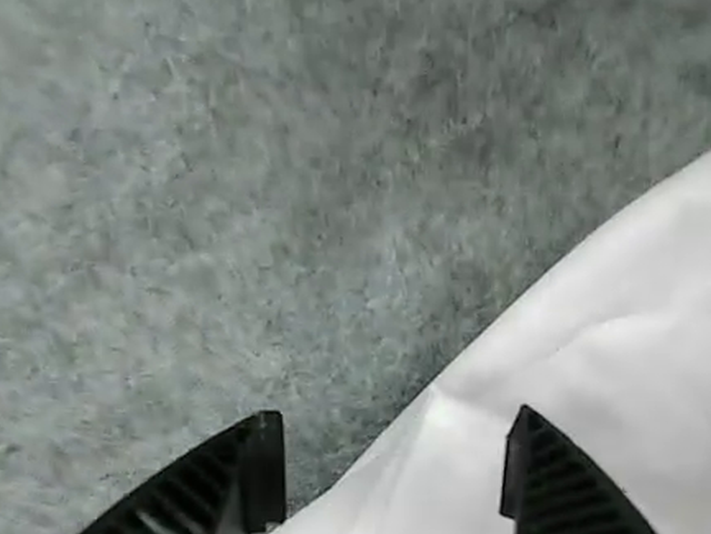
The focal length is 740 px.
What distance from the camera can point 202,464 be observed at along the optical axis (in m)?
0.11

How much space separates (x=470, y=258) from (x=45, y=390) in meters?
0.10

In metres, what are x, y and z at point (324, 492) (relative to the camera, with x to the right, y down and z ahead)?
(-0.007, 0.052, 0.169)

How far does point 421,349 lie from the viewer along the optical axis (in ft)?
0.53

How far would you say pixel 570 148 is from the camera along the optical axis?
0.502 ft

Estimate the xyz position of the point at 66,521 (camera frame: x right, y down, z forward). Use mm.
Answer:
(-68, 60, 170)

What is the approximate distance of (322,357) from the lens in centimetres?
16.1

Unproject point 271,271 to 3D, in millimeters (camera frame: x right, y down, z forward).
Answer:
(-18, 1, 157)

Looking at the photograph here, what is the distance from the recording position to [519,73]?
0.492ft

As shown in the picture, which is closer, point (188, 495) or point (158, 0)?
point (188, 495)

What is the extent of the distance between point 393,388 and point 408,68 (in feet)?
0.22

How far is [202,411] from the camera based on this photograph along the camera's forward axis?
0.16 m

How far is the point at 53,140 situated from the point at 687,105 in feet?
0.41

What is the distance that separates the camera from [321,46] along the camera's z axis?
0.486ft

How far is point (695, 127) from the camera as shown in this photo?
153mm

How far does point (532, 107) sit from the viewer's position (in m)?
0.15

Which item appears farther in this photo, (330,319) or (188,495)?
(330,319)

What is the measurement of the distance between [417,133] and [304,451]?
0.242ft

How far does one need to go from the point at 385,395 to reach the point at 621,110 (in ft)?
0.25

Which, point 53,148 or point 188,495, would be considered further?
point 53,148

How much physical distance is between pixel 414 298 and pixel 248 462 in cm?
5.8
